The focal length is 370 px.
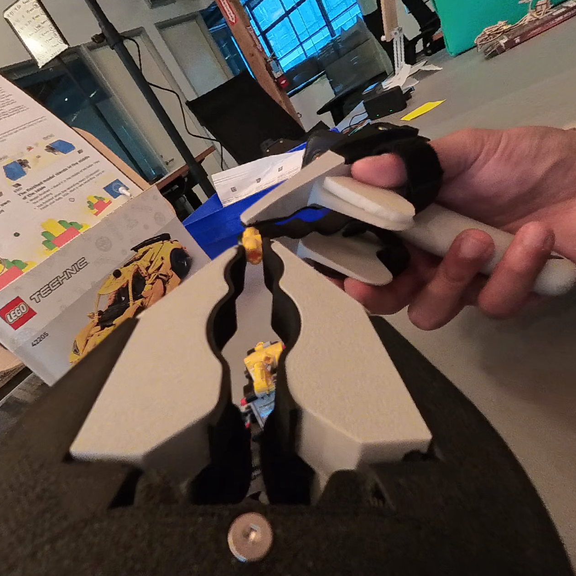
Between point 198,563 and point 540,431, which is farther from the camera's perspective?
point 540,431

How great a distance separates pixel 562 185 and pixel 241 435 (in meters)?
0.235

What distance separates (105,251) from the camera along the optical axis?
0.433m

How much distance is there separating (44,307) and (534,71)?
84.4 cm

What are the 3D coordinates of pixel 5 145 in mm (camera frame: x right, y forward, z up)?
(-388, 467, 195)

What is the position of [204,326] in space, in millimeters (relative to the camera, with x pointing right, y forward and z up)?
(-21, 91, -10)

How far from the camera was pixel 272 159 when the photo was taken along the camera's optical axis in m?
0.698

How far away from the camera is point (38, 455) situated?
60 millimetres

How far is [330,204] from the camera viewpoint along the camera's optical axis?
177mm

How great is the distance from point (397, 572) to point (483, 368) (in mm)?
223

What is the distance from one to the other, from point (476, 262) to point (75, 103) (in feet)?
16.355

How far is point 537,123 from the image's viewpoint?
1.614 feet

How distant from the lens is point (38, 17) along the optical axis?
204.7cm

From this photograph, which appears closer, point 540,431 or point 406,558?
point 406,558

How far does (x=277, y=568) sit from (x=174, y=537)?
14 mm

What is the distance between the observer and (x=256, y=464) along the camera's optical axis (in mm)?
228

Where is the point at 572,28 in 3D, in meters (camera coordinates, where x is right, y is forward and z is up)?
(0.559, 0.772, 0.517)

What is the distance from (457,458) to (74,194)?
0.558 meters

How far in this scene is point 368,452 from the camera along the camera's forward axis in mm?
66

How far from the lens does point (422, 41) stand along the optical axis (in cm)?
280.9
